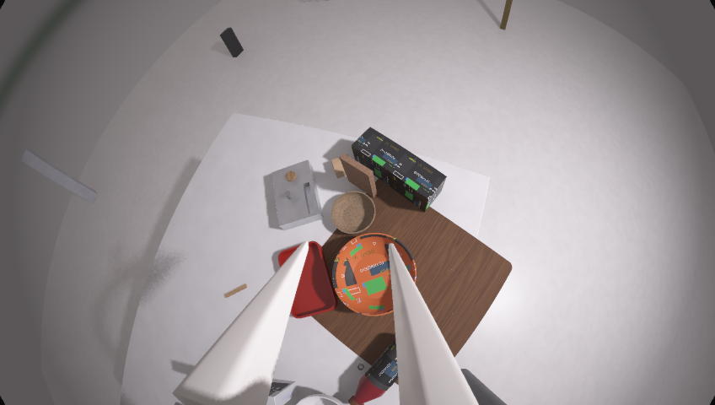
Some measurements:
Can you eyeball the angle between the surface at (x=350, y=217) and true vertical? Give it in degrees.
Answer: 90
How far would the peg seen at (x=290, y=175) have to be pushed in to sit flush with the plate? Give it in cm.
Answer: 0.8
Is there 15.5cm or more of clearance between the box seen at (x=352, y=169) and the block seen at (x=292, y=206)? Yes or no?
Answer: no
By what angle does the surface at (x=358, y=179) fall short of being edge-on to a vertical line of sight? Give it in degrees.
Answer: 0
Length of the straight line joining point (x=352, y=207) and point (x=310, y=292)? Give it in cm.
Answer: 21.2
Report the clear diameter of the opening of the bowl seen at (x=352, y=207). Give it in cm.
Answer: 9.3
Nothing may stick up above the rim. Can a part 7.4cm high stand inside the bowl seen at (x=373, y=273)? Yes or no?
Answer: no
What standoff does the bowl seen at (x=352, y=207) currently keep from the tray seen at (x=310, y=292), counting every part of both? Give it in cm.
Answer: 5.3
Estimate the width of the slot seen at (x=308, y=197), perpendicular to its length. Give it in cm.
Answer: 1.6
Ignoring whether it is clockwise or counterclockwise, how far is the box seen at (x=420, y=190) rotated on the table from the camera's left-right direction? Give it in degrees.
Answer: 42
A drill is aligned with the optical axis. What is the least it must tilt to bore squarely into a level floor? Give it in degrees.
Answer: 23
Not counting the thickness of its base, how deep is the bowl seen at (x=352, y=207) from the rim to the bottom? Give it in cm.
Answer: 2.3
